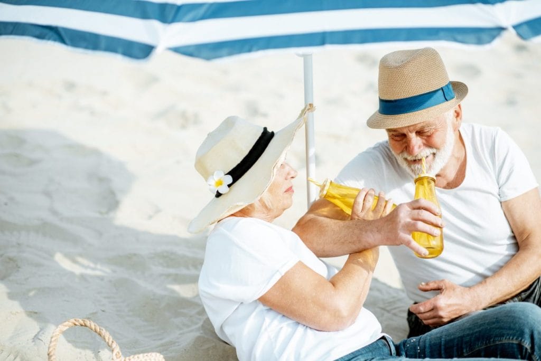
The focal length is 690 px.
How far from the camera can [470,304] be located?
9.62 feet

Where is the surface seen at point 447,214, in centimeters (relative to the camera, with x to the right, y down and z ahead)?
(80, 15, 312)

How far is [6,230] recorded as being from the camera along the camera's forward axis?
3.96 metres

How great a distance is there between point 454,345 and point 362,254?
501mm

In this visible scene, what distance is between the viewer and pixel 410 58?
2959 millimetres

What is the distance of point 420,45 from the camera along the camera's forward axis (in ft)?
8.33

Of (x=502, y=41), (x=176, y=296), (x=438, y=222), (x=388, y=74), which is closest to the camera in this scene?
(x=438, y=222)

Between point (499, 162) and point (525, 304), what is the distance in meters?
0.75

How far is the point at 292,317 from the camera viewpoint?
2.35 m

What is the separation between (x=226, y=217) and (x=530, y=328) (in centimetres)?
116

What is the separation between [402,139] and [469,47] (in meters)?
0.57

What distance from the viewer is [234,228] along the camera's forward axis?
7.92 ft

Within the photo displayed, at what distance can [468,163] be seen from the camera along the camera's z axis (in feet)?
10.2

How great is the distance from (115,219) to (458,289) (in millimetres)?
2209

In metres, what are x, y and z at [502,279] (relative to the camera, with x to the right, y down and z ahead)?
(1.01, 0.43, 3.01)

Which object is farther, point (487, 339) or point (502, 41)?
point (502, 41)

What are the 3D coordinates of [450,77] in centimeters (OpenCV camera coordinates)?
(167, -95, 637)

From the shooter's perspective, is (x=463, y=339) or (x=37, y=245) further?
(x=37, y=245)

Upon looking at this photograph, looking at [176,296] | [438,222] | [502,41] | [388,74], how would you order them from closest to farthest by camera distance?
[438,222] < [388,74] < [176,296] < [502,41]

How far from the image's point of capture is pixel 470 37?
2.59 meters

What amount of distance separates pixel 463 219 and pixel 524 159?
0.40 meters

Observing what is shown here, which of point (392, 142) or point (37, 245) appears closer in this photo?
point (392, 142)

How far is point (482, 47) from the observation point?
2.58 metres
